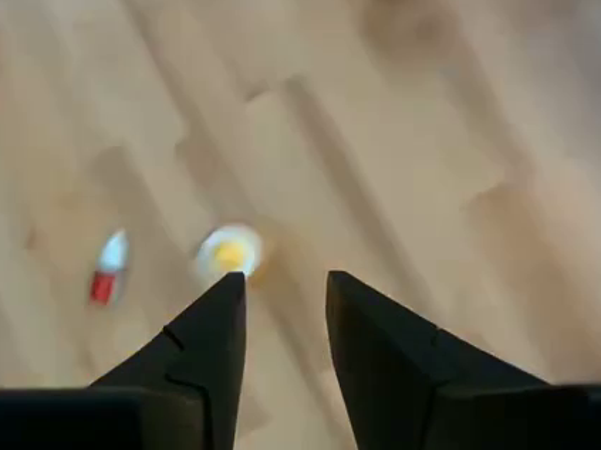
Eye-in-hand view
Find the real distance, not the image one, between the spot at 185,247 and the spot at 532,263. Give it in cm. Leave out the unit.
22.6
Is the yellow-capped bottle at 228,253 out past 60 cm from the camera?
nope
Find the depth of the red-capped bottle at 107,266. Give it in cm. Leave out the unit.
29.5
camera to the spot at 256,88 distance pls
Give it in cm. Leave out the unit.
31.3
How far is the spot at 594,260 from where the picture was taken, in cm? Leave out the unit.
31.3
